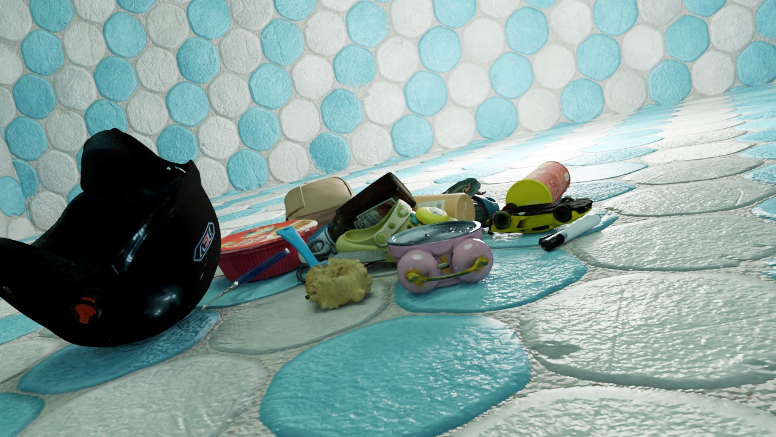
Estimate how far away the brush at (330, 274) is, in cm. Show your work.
Opposite edges: (276, 233), (372, 282)
Actual span across the view ≈ 14.3 cm
Span in pixels = √((372 − 276)² + (282 − 233)²) = 108 px
Focal length ≈ 560 px
Depth = focal length × actual span / span in pixels = 560 × 14.3 / 108 = 74.1 cm
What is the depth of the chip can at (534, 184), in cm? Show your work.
Opposite edges: (507, 204), (563, 165)
Actual span across the view ≈ 11.5 cm
Span in pixels = √((563 − 507)² + (204 − 165)²) = 68 px
Depth = focal length × actual span / span in pixels = 560 × 11.5 / 68 = 94.7 cm
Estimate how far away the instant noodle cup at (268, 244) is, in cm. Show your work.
Opposite edges: (220, 254), (315, 229)
Actual span across the view ≈ 16.4 cm
Span in pixels = √((315 − 220)² + (254 − 229)²) = 98 px
Depth = focal length × actual span / span in pixels = 560 × 16.4 / 98 = 93.7 cm
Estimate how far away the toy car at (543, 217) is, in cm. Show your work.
Opposite edges: (481, 223), (590, 209)
Actual span across the view ≈ 16.1 cm
Span in pixels = √((590 − 481)² + (223 − 209)²) = 110 px
Depth = focal length × actual span / span in pixels = 560 × 16.1 / 110 = 82.0 cm
